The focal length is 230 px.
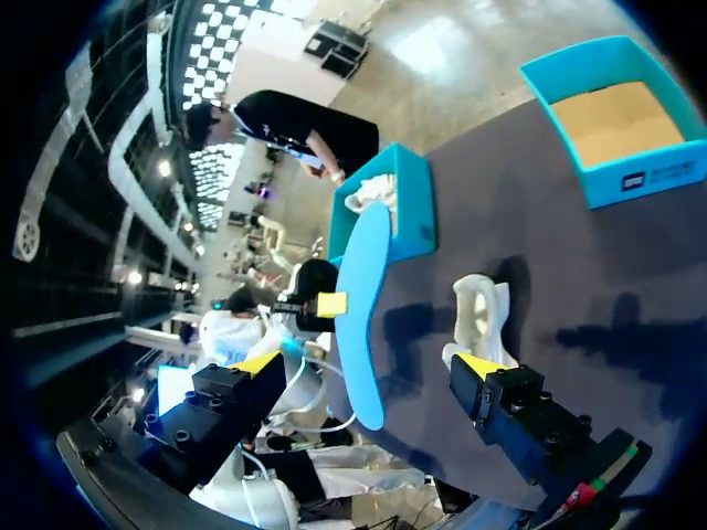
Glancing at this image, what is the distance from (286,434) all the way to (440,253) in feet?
13.648

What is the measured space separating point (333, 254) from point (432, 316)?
1.382 ft

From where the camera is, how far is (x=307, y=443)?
2.614 meters

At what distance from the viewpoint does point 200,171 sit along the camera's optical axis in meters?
5.456

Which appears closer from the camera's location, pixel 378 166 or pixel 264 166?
pixel 378 166

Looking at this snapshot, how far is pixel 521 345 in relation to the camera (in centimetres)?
37.1

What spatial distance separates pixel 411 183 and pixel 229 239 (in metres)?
7.310

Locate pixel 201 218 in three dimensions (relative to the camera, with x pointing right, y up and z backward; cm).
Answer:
(-522.8, 167.0, -575.8)

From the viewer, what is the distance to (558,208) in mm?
337

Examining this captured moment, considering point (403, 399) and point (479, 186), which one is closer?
point (479, 186)

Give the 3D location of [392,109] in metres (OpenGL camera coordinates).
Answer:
(0.293, 2.005, -2.372)

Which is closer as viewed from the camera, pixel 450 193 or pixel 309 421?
pixel 450 193

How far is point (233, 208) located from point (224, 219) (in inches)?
17.68

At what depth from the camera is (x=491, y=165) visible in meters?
0.481

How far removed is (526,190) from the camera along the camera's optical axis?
400 millimetres

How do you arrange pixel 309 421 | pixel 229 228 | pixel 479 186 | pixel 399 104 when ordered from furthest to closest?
pixel 229 228
pixel 309 421
pixel 399 104
pixel 479 186

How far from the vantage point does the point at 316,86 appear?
4.158m

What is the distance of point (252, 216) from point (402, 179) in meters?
7.076

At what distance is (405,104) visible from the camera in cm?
215.5

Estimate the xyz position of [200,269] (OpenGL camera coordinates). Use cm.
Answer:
(-521.1, 4.8, -582.9)

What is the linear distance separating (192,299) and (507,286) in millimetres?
7856

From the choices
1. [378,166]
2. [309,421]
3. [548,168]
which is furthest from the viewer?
[309,421]

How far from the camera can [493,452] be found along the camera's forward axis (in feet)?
1.115
